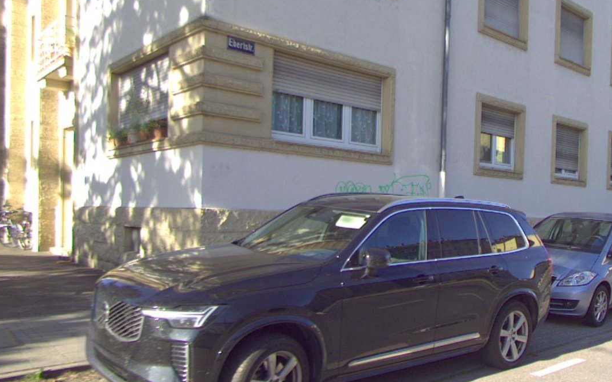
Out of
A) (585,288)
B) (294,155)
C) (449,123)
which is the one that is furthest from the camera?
(449,123)

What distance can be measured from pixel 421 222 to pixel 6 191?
17.3 metres

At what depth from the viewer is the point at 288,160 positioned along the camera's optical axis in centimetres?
957

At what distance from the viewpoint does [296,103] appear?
10011mm

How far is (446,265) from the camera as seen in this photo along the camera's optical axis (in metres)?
4.98

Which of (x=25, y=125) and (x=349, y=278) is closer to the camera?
(x=349, y=278)

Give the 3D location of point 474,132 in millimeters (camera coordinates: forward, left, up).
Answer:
(12613, -3810, 1271)

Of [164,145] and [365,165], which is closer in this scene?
[164,145]

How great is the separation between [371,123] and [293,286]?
24.2 feet

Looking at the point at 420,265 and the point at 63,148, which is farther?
the point at 63,148

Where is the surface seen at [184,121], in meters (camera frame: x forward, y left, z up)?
(9.14, 1.86, 1.02)

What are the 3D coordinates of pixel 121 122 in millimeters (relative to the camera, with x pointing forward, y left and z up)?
(11405, 3494, 1246)

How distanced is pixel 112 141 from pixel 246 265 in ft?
26.0

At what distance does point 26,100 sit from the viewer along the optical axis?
63.5 feet

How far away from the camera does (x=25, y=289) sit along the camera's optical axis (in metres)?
8.86

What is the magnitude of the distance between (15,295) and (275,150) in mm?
4246

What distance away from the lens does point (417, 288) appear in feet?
16.1

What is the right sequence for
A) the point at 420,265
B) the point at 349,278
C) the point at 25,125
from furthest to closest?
1. the point at 25,125
2. the point at 420,265
3. the point at 349,278

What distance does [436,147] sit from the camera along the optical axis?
38.9ft

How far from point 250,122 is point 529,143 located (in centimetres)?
814

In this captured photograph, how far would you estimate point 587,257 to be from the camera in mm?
7947

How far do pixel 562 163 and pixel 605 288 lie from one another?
825 centimetres

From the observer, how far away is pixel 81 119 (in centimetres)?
1324
